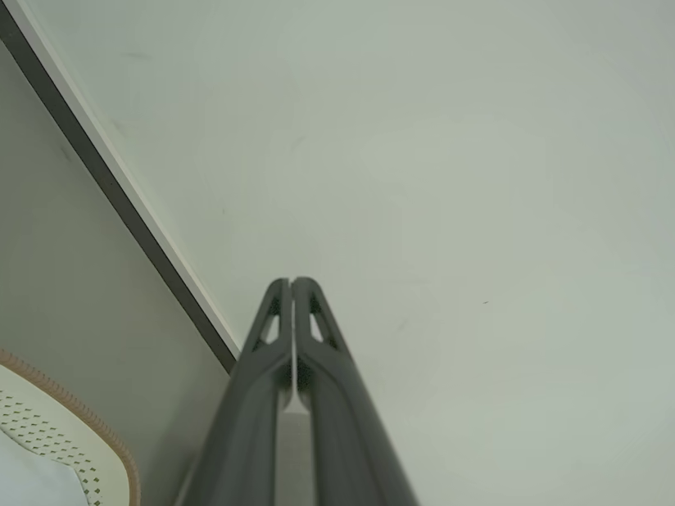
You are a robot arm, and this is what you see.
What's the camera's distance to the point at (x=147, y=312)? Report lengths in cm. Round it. 73 cm.
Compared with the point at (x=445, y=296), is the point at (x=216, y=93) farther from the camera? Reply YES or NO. NO.
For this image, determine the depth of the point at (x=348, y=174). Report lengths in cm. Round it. 67 cm.
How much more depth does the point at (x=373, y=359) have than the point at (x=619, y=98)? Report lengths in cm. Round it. 31 cm.
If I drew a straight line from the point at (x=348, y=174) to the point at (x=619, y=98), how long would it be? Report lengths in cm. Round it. 39 cm.
